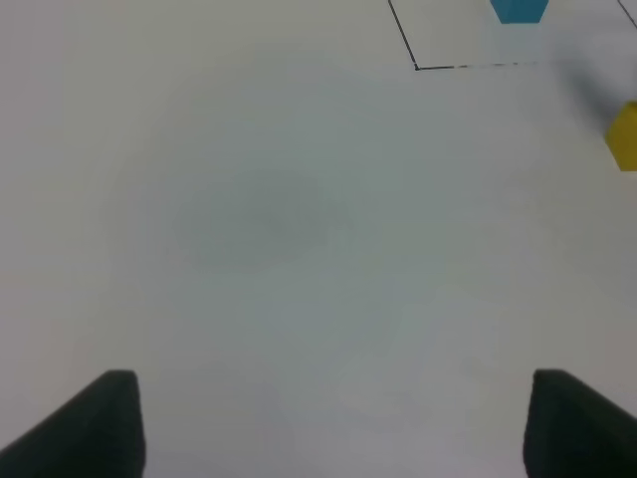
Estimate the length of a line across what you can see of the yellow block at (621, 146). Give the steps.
Physical span ≈ 4.5 cm
Opposite edges: (621, 111), (621, 169)
Apparent span = 169 − 111 = 58 px
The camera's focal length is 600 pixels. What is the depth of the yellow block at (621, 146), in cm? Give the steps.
Depth = focal length × physical span ÷ apparent span = 600 × 4.5 ÷ 58 = 46.6 cm
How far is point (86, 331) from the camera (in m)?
0.367
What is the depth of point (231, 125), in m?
0.471
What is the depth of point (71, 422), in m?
0.100
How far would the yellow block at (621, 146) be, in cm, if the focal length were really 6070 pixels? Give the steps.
Depth = focal length × physical span ÷ apparent span = 6070 × 4.5 ÷ 58 = 470.9 cm
